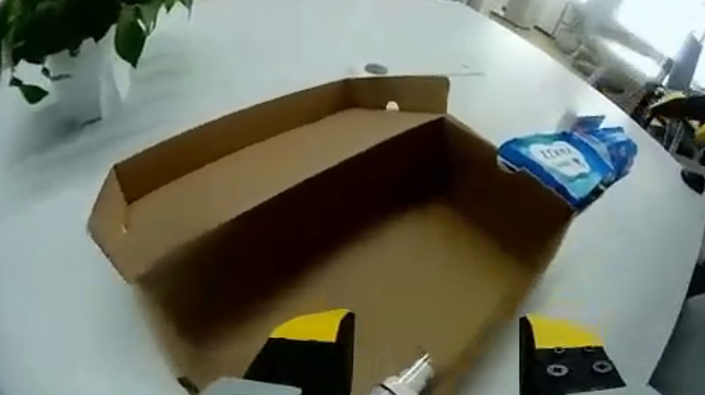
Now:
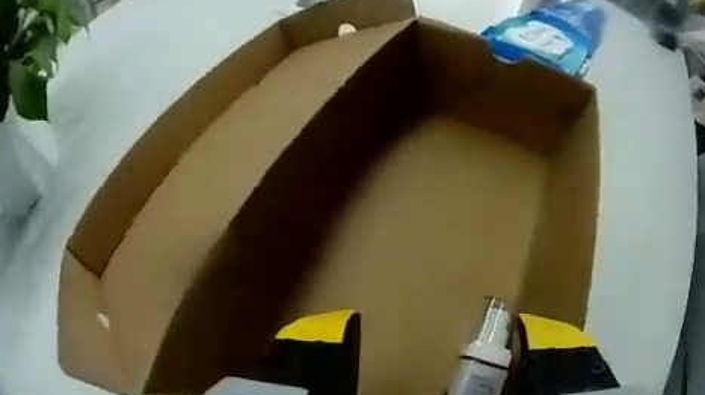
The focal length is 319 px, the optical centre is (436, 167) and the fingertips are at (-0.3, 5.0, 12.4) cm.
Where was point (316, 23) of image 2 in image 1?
[371, 92]
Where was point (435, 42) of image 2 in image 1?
[455, 139]
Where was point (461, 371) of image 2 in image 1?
out of view
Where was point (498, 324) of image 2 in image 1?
[420, 374]
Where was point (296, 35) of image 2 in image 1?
[355, 96]
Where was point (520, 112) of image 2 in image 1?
[507, 217]
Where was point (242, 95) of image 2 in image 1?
[294, 128]
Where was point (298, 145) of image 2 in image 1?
[307, 184]
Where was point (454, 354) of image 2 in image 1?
[375, 380]
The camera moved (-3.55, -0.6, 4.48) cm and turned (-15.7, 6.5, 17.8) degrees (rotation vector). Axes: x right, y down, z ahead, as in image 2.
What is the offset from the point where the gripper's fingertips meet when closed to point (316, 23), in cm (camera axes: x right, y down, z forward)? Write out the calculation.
Same point in image 1: (371, 92)
Lens distortion: too large to triangulate
Estimated depth ≈ 26.0 cm
Right of the camera ≈ -11.1 cm
Down from the camera ≈ -13.4 cm
From the fingertips = (right, down, depth) − fingertips = (-11.1, -13.4, 26.0) − (-0.3, 5.0, 12.4) = (-10.8, -18.4, 13.6) cm
Between the fingers? no
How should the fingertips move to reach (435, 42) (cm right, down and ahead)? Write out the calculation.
Same point in image 1: (455, 139)
Lens distortion: small
With the camera's turn undone = (455, 139) rotated by (15.7, -6.5, -17.8) degrees = (395, 49)
Parallax in x = 395 − 435 = -40 px
Pixels from centre = 395 − 436 = -41 px
Depth = (focal length × move right − pixels from centre × move ahead) ÷ parallax = (319 × (-3.55) − (-41) × 4.48) ÷ (-40) = (-1132.45 − (-183.68)) ÷ (-40) = -948.77 ÷ (-40) = 23.7 cm
Right of the camera ≈ 0.0 cm
Down from the camera ≈ -9.7 cm
From the fingertips = (right, down, depth) − fingertips = (0.0, -9.7, 23.7) − (-0.3, 5.0, 12.4) = (0.3, -14.7, 11.3) cm
Between the fingers? no
